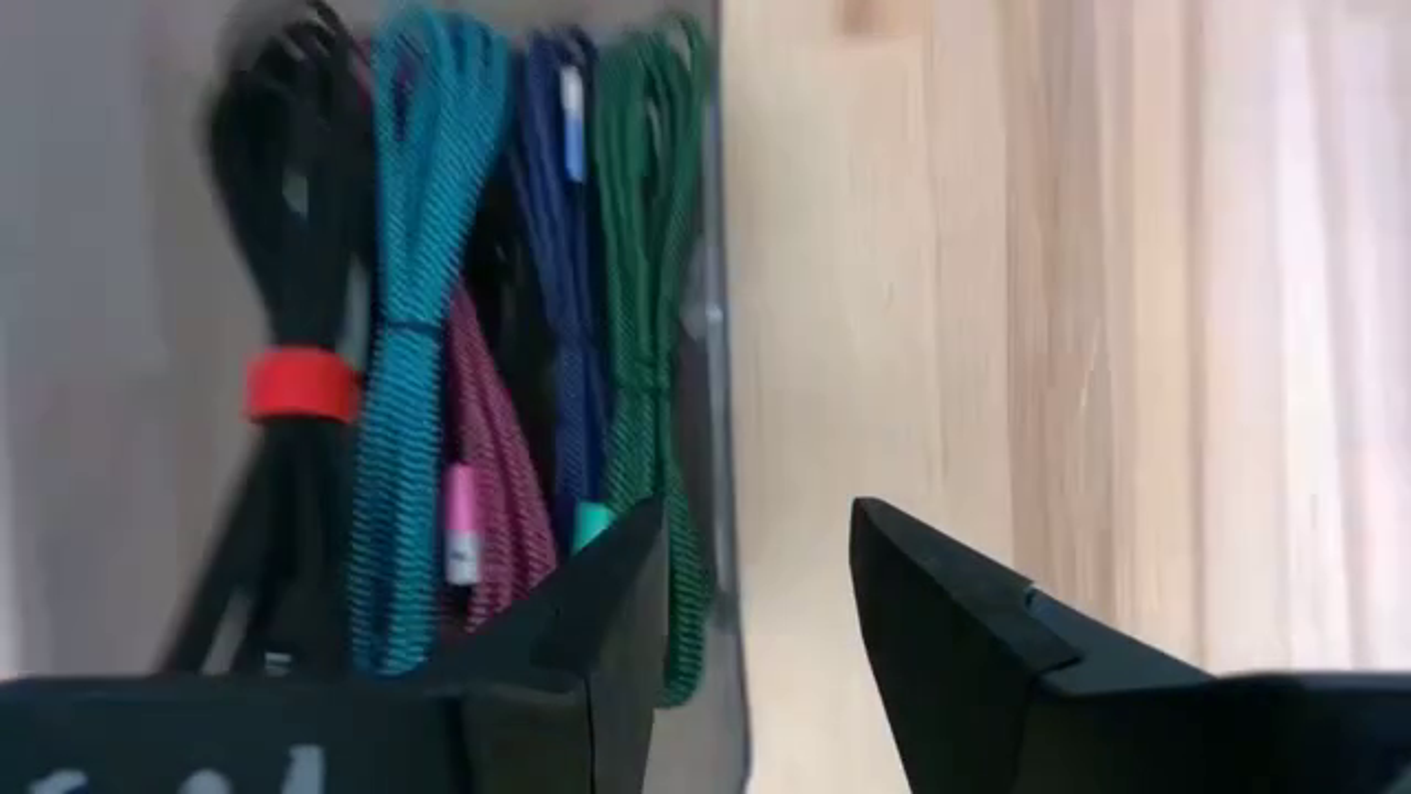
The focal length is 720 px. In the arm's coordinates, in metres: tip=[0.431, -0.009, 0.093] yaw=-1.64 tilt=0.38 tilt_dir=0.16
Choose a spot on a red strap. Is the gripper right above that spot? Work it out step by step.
Red strap: pixel (300, 384)
Where the gripper would land: (766, 472)
Offset right in the image ≈ -0.101 m
Offset up in the image ≈ 0.023 m
Image right, in the arm's axes = (cos(yaw), sin(yaw)) = (cos(-1.64), sin(-1.64)) = (-0.069, -0.998)
Image up, in the arm's axes = (-sin(yaw), cos(yaw)) = (0.998, -0.069)
Move = offset right × image right + offset up × image up = -0.101 × (-0.069, -0.998) + 0.023 × (0.998, -0.069) = (0.030, 0.099) m
New position = tip + move = (0.431, -0.009) + (0.030, 0.099) = (0.461, 0.090) m
Distance to move = √(0.030² + 0.099²) = 0.103 m
Lined up (within 0.02 m)? 0.103 ≥ 0.02, so no
